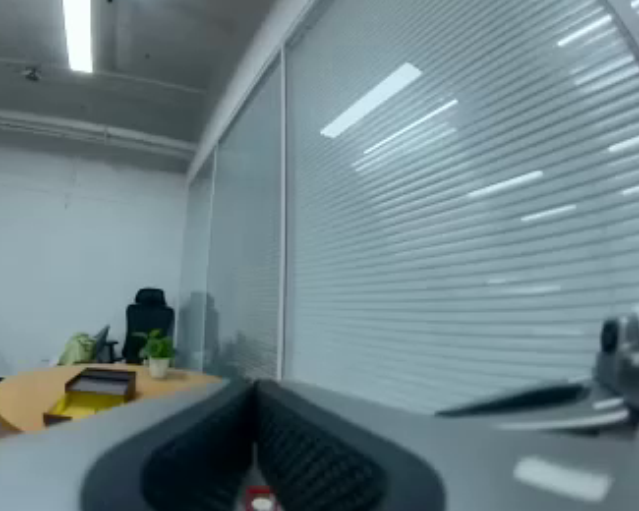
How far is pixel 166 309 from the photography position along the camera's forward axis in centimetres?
273.8

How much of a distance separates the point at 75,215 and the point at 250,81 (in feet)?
7.875

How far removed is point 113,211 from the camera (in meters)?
2.680

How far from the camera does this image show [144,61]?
242.4 cm

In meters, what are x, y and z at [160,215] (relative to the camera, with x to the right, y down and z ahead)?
(-1.776, -0.447, 2.987)

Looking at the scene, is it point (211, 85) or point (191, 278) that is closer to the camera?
point (191, 278)

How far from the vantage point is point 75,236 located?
95.05 inches

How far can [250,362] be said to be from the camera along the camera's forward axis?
128.9 cm

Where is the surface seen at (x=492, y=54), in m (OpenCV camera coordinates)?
(0.398, -0.417, 0.547)

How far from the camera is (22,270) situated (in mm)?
2049

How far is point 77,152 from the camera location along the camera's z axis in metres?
2.476

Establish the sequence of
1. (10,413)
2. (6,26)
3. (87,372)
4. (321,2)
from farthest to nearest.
(6,26) > (321,2) > (87,372) > (10,413)

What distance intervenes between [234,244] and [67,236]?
7.382 ft

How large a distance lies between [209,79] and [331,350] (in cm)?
319.6

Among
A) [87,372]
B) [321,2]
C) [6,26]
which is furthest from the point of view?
[6,26]

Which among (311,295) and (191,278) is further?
(191,278)

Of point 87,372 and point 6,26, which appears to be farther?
point 6,26

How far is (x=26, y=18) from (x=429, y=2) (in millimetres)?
3467

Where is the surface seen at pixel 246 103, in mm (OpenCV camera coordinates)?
(-425, -966, 1686)

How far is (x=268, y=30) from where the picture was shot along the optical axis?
145.3cm

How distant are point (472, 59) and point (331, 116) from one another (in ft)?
1.691

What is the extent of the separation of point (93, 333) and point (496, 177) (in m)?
3.376

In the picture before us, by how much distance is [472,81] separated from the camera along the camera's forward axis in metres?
0.591
